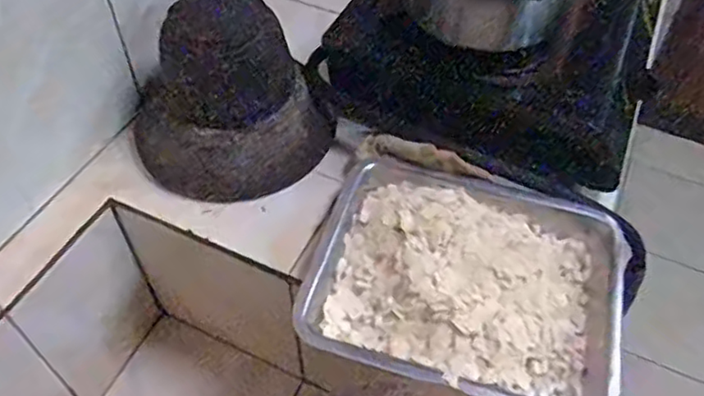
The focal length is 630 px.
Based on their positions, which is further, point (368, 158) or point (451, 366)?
point (368, 158)

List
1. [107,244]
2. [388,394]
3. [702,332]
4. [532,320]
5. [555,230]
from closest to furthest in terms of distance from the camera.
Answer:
[388,394] → [532,320] → [555,230] → [107,244] → [702,332]

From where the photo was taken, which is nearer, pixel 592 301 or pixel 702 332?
pixel 592 301

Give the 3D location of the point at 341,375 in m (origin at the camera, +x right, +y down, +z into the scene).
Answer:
(-0.009, 0.156, 0.572)

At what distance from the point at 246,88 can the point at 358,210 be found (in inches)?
7.85

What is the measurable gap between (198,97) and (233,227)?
16.0cm

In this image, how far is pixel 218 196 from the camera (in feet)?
2.540

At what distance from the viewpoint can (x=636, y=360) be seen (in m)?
1.489

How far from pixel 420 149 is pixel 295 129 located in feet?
0.516

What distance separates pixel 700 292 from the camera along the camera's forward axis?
1556mm

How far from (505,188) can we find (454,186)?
0.056m

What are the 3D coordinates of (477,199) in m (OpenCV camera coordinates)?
(0.141, 0.001, 0.712)

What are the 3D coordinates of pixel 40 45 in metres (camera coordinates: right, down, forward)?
(-0.329, -0.161, 0.669)

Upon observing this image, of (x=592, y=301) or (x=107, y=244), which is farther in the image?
(x=107, y=244)

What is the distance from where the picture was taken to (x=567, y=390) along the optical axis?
1.938ft

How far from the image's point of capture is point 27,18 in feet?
2.115

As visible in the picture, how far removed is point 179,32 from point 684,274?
4.589 ft

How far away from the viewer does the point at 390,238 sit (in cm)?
66.5

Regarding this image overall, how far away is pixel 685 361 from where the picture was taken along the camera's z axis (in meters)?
1.503

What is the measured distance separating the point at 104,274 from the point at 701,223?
1485mm

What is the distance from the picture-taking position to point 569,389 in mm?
591

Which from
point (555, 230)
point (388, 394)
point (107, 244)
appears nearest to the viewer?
point (388, 394)

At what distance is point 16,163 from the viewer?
697 millimetres
